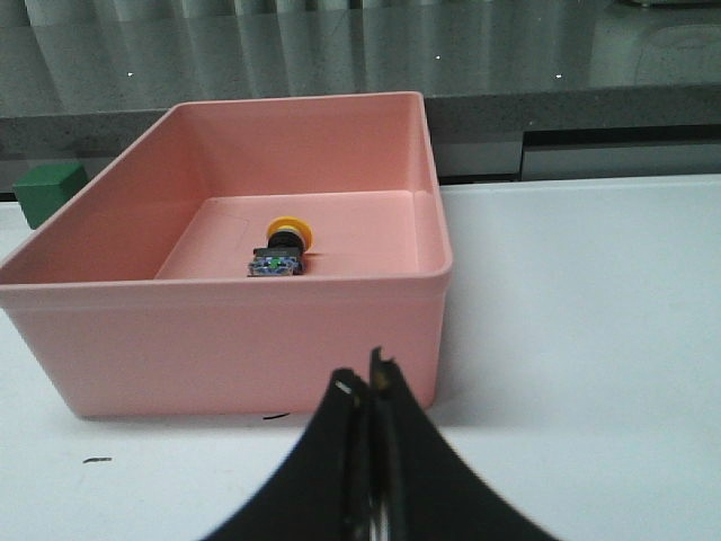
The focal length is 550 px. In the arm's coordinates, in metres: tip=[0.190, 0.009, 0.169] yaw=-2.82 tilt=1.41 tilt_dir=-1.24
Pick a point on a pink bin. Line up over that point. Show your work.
Pink bin: pixel (131, 298)
Where the gripper would land: below the image
Gap right in the image ≈ -0.122 m
Gap up in the image ≈ 0.146 m
Image right, in the arm's axes = (cos(yaw), sin(yaw)) = (cos(-2.82), sin(-2.82)) = (-0.949, -0.316)
Image up, in the arm's axes = (-sin(yaw), cos(yaw)) = (0.316, -0.949)
Move = gap right · image right + gap up · image up = -0.122 · (-0.949, -0.316) + 0.146 · (0.316, -0.949) = (0.162, -0.100) m
New position = tip + move = (0.190, 0.009) + (0.162, -0.100) = (0.352, -0.091) m
Length of the move = √(0.162² + (-0.100)²) = 0.190 m
Lined up already (within 0.02 m)? 0.190 ≥ 0.02, so no
